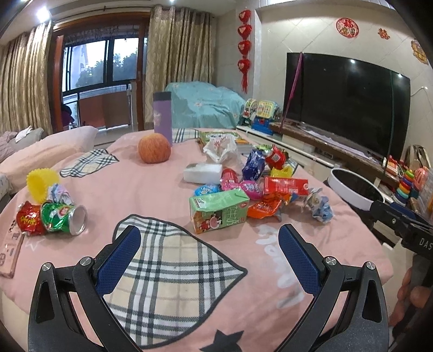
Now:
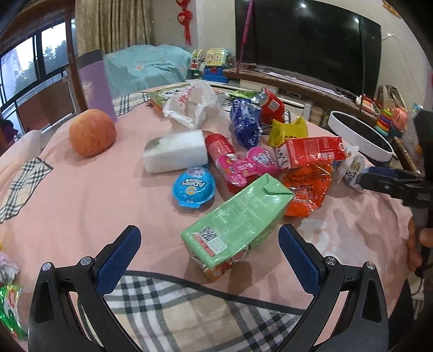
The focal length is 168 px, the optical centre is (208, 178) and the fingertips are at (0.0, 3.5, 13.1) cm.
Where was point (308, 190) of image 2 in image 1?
[268, 206]
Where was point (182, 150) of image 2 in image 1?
[206, 172]
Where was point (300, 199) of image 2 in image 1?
[262, 210]
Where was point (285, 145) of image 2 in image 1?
[264, 180]
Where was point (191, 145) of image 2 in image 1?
[212, 170]
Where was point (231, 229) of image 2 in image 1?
[211, 203]
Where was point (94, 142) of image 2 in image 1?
[155, 154]
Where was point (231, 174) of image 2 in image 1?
[225, 187]
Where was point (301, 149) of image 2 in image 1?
[273, 183]
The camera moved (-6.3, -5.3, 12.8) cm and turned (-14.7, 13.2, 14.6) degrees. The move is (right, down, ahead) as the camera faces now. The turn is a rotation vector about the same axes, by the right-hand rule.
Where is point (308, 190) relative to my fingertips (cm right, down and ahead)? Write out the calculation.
In image 1: (268, 206)
Lens distortion: too large to triangulate
Depth ≈ 14.5 cm
Right of the camera ≈ 10.0 cm
Down from the camera ≈ 1.2 cm
Offset = (right, down, depth) − fingertips = (10.0, 1.2, 14.5) − (0.0, 3.5, 13.1) = (10.0, -2.3, 1.4) cm
Between the fingers? no
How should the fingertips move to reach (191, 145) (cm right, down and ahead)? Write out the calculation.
In image 1: (212, 170)
Lens distortion: small
Corrected for the turn = (212, 170) rotated by (14.7, -13.2, -14.6) degrees = (164, 129)
Shift in x = 164 − 191 = -27 px
Pixels from centre = 164 − 208 = -44 px
Depth = (focal length × move right − pixels from centre × move ahead) / shift = (168 × (-6.3) − (-44) × 12.8) / (-27) = (-1058.4 − (-563.2)) / (-27) = -495.2 / (-27) = 18.3 cm
Right of the camera = (x − centre x) × depth / focal length = (191 − 208) × 18.3 / 168 = -1.9 cm
Down from the camera = (y − centre y) × depth / focal length = (145 − 178) × 18.3 / 168 = -3.6 cm
Offset = (right, down, depth) − fingertips = (-1.9, -3.6, 18.3) − (0.0, 3.5, 13.1) = (-1.9, -7.1, 5.2) cm
Between the fingers? no
